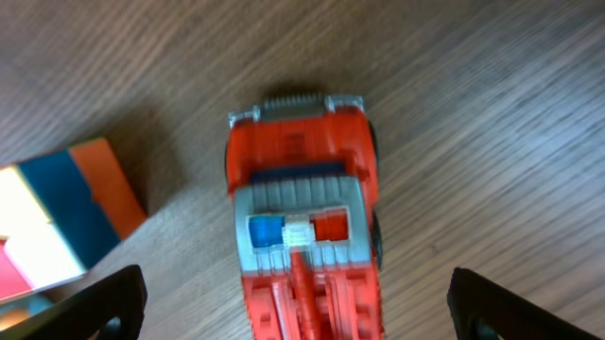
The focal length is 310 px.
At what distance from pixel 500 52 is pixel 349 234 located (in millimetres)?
117

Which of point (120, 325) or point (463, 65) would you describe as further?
point (463, 65)

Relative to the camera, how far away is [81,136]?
0.514 ft

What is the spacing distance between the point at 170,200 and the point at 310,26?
0.114 m

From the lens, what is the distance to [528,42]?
5.40 inches

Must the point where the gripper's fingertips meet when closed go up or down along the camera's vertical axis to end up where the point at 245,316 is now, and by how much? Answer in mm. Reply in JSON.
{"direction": "down", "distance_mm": 56}

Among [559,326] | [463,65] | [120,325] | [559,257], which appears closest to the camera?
[559,326]

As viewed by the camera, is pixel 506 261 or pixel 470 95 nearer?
pixel 470 95

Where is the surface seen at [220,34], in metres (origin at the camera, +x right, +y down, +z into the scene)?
(-0.036, -0.062, 0.140)

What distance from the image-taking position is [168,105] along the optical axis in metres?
0.150

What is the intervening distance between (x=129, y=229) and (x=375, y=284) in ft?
0.403

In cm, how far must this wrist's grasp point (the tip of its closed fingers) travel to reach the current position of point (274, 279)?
0.8

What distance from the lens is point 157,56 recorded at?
144 millimetres

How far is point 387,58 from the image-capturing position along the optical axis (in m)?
0.141

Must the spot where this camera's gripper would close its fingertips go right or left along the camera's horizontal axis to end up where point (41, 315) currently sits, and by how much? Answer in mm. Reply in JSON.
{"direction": "left", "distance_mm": 53}

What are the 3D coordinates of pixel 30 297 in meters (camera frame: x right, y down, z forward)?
(-0.162, 0.077, 0.183)

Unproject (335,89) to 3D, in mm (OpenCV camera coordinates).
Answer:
(17, -38, 146)

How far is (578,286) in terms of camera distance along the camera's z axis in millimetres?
174

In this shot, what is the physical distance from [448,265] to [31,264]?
19.8cm

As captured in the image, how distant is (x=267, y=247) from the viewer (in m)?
0.091

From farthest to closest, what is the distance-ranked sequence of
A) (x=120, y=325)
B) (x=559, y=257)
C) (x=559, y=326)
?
(x=559, y=257)
(x=120, y=325)
(x=559, y=326)

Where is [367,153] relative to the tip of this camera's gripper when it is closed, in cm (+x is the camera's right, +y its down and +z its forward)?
(2.3, -4.0, 1.1)

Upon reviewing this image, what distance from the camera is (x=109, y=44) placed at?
0.143 m

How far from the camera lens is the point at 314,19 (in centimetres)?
13.7

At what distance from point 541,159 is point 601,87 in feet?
0.131

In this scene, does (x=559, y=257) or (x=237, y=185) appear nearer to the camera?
(x=237, y=185)

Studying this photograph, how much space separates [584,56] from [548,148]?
44mm
